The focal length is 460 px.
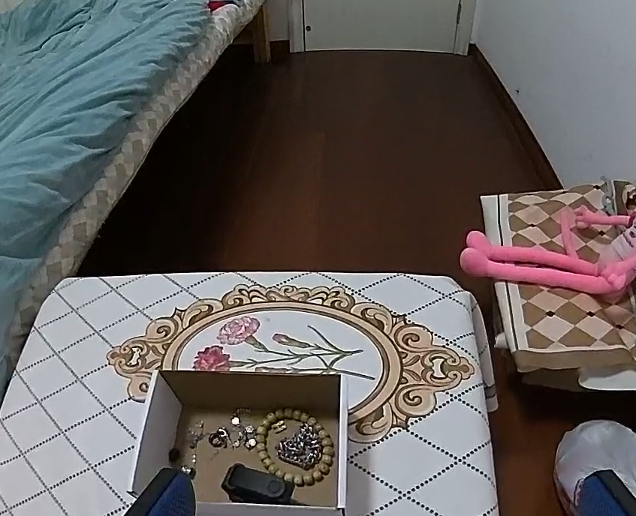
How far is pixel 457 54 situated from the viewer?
90.43 inches

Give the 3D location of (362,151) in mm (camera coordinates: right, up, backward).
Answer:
(145, 376, -1587)

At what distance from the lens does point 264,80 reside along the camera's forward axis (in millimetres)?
2095

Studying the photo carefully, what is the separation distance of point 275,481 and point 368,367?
0.563ft

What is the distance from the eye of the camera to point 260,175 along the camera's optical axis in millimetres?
1519

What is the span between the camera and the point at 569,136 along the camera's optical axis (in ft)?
3.992

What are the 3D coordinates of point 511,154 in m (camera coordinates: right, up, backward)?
(0.688, 0.400, -1.565)

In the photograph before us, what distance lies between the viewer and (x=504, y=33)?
1.752m

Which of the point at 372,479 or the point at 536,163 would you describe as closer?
the point at 372,479

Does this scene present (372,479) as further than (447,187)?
No

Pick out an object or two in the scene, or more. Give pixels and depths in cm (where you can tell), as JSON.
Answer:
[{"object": "white plastic bag", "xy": [615, 462]}, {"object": "pink plush toy", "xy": [585, 252], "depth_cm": 86.7}]

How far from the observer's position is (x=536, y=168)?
147.5 cm

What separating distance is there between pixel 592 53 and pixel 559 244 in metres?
0.602

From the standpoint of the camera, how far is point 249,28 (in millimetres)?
2129

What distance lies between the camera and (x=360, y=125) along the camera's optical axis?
1719 millimetres

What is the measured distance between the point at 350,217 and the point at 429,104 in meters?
0.816

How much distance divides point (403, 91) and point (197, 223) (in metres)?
1.112

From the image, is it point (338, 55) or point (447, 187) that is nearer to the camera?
point (447, 187)
